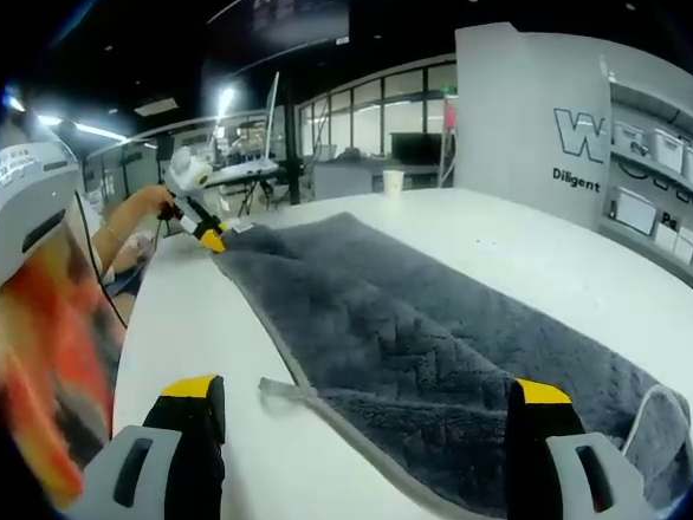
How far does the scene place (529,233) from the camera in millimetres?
519

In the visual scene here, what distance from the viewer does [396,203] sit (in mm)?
744

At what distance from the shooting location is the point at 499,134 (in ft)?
6.623

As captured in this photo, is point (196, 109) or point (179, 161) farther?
point (196, 109)

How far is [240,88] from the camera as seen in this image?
4.246 metres

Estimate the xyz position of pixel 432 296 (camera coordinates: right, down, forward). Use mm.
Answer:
(99, 42, 276)

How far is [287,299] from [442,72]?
4041 mm

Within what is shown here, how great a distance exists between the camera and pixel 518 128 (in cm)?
183.6

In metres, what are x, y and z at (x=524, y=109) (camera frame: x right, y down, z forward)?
(1.758, -1.552, 1.697)

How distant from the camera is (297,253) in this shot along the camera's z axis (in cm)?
40.0

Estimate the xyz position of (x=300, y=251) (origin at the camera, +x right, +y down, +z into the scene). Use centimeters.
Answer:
(-7.5, -1.5, 40.8)

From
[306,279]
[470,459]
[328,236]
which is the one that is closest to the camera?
[470,459]

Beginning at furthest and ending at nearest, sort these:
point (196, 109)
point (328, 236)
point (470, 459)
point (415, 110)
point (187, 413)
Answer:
point (196, 109) → point (415, 110) → point (328, 236) → point (470, 459) → point (187, 413)

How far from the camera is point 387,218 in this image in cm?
60.2

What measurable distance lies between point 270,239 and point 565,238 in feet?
2.489

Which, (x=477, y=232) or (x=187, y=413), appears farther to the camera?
(x=477, y=232)

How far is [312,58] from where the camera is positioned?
3532mm

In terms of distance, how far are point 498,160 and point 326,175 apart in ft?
6.299

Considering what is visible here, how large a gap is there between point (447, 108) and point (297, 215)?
8.219 ft

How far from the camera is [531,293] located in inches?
10.98

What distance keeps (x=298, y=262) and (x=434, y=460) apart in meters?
0.310

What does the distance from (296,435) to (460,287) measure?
25.0 centimetres

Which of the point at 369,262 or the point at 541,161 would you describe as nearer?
the point at 369,262
